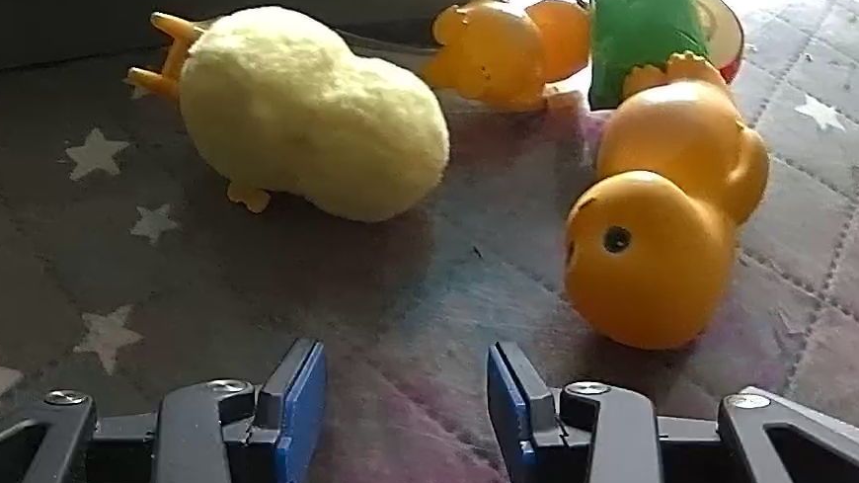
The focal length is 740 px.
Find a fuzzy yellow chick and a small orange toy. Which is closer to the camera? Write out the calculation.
Fuzzy yellow chick: at (311, 118), depth ≈ 19.6 cm
Small orange toy: at (494, 53), depth ≈ 25.6 cm
Comparison: 19.6 < 25.6
Answer: fuzzy yellow chick
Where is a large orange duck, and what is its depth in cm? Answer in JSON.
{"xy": [662, 236], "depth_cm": 18.1}
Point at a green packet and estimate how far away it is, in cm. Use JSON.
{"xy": [647, 34], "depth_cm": 24.9}
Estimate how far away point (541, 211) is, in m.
0.233
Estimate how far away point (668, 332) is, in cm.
18.6
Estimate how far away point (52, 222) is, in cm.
21.7
